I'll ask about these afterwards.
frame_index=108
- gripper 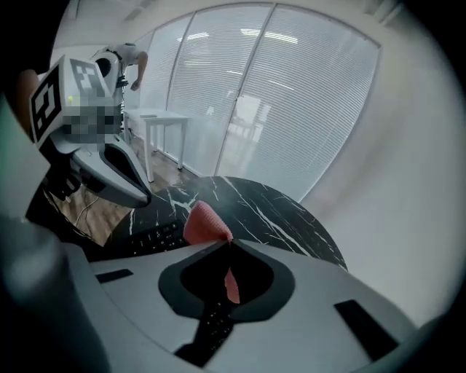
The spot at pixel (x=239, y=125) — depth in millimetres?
1052
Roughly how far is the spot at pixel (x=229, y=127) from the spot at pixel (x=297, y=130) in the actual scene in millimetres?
674
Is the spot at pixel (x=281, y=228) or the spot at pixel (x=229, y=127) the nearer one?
spot at pixel (x=281, y=228)
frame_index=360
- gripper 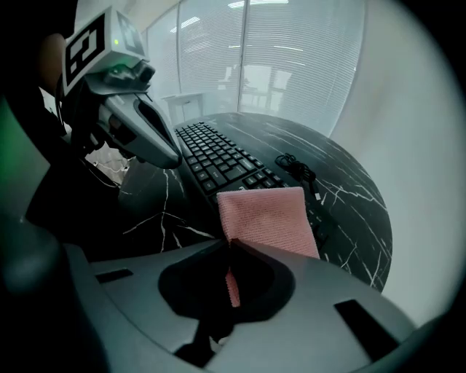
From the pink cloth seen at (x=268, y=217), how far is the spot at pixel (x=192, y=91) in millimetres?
1979
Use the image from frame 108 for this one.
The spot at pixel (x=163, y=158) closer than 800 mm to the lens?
no
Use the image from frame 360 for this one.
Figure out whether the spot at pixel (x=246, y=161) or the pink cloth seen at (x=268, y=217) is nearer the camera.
pink cloth seen at (x=268, y=217)
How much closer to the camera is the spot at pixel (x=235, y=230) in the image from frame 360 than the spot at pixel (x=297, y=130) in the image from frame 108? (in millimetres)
724
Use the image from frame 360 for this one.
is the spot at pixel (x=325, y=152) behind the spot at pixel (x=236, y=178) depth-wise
yes
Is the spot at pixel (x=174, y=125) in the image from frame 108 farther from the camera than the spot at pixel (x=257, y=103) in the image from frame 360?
yes
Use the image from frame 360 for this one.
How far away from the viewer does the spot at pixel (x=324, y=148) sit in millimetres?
326
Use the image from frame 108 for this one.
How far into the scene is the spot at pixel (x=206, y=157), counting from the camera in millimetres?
1395
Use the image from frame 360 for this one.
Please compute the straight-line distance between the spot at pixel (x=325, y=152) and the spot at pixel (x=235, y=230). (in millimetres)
395
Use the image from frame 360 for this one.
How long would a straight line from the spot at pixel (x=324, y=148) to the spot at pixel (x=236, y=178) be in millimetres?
388
